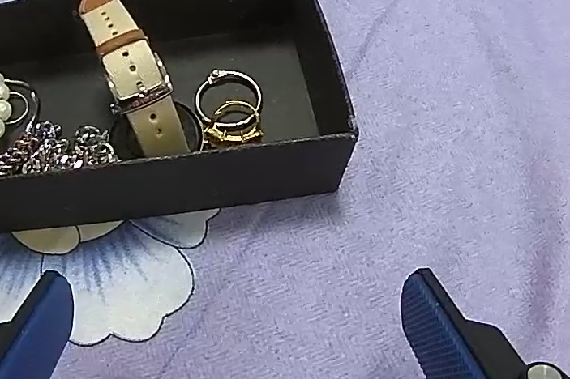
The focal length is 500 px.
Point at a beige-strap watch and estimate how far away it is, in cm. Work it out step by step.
Position in the image: (135, 71)
Edge pixels: (108, 83), (161, 63)
Span in the image = sqrt((161 - 108)^2 + (83 - 63)^2) = 57 px
Physical span: about 1.9 cm
Distance from the camera = focal length * physical span / span in the image = 500 * 1.9 / 57 = 16.7 cm
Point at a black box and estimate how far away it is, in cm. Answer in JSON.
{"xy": [256, 20], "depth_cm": 23.3}
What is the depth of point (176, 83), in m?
0.224
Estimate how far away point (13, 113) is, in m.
0.217
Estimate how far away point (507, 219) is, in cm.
17.9
